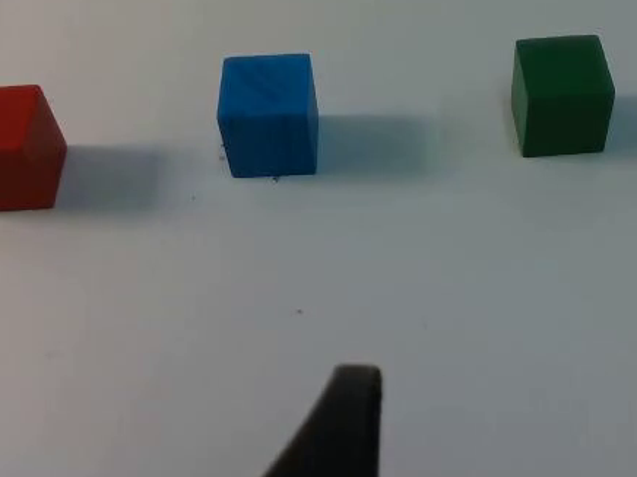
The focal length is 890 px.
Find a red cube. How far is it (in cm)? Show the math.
Position in the image: (3, 148)
Endpoints: (3, 86), (11, 210)
Span in pixels = sqrt((11 - 3)**2 + (210 - 86)**2) = 124 px
Actual span ~ 6.9 cm
Depth = focal length * actual span / span in pixels = 890 * 6.9 / 124 = 49.5 cm
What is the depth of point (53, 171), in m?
0.509
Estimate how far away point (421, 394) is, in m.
0.425
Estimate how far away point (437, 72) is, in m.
0.574
